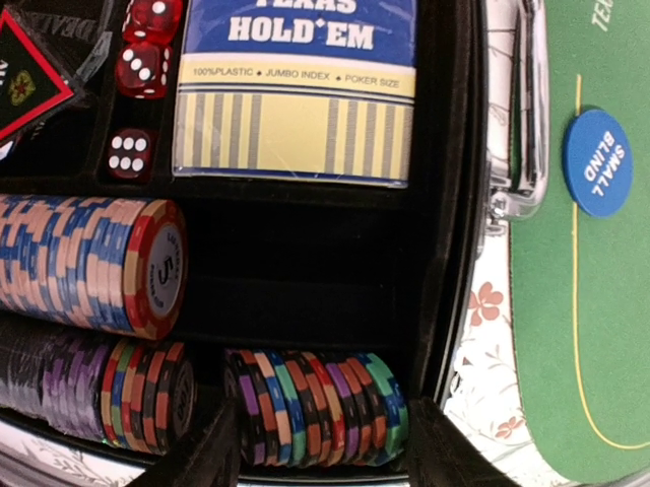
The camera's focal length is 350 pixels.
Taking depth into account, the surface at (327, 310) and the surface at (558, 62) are 14 cm apart.
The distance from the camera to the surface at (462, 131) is 8 cm.
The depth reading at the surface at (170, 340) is 10 cm.
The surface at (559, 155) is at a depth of 12 cm.
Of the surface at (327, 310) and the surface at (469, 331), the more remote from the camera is the surface at (469, 331).
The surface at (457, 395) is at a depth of 13 cm.
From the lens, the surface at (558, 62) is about 11 cm away.
